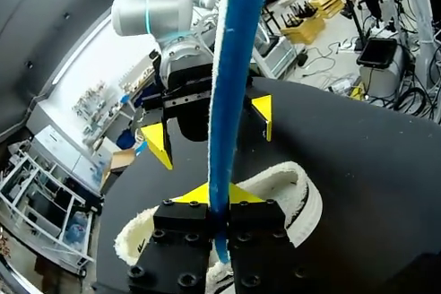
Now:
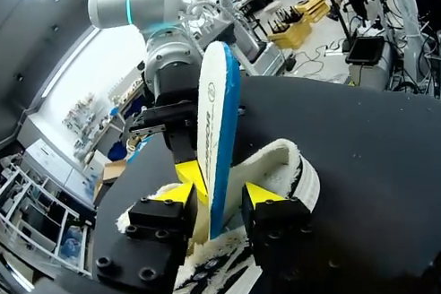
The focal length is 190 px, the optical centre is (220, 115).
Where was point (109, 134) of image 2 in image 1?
[119, 121]
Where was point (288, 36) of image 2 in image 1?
[301, 31]
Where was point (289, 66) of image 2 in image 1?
[300, 61]
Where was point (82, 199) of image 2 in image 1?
[88, 185]
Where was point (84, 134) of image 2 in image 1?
[94, 121]
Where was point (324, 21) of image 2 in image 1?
[338, 17]
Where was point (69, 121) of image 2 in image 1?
[79, 108]
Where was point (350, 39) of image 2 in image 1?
[362, 38]
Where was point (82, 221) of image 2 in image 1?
[87, 207]
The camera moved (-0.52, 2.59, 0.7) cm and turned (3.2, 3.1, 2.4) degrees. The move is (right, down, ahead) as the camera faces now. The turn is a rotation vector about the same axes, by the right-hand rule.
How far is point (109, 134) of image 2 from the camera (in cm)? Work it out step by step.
Same point in image 1: (119, 121)
Lens distortion: too large to triangulate
Depth ~ 381.9 cm
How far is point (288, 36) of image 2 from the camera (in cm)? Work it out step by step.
Same point in image 1: (301, 31)
Lens distortion: too large to triangulate
Depth ~ 189.6 cm
